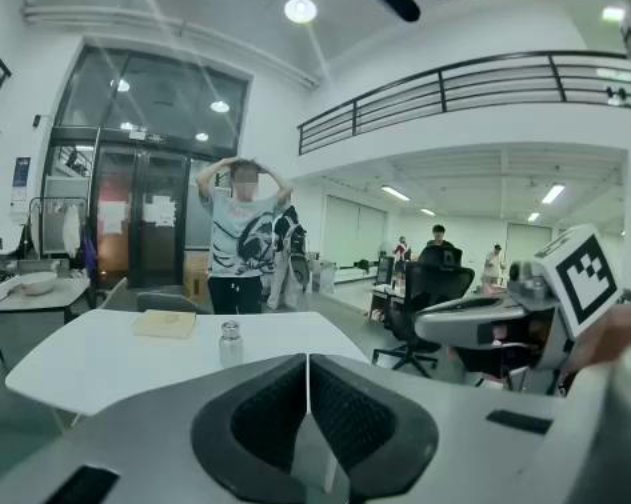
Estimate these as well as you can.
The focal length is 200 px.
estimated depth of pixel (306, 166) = 12.6 ft
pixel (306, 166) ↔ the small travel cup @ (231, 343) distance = 12.7 ft
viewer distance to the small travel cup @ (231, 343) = 1.7 ft
